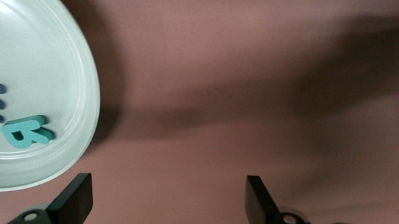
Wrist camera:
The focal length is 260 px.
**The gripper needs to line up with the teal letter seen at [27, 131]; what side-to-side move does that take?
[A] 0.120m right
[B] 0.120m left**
B

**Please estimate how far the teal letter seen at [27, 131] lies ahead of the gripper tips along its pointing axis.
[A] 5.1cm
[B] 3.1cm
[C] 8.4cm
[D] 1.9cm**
A

